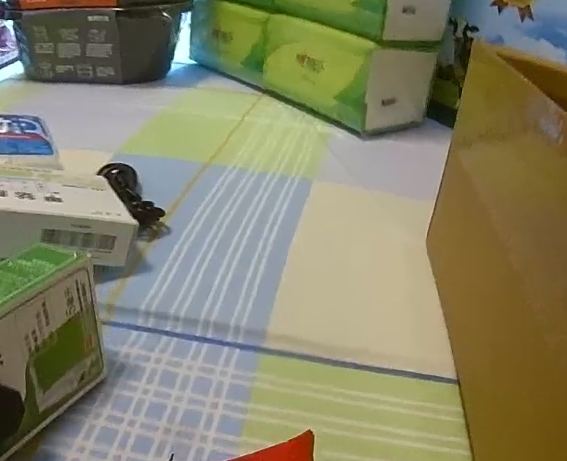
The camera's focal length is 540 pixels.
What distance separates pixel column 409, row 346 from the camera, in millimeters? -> Roughly 252 millimeters.
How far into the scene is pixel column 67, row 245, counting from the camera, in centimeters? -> Roughly 24.6 centimeters.
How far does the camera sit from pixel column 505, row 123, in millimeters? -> Roughly 209 millimeters.
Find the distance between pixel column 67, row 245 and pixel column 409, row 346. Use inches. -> Roughly 6.7 inches.
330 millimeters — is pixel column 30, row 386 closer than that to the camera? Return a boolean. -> True
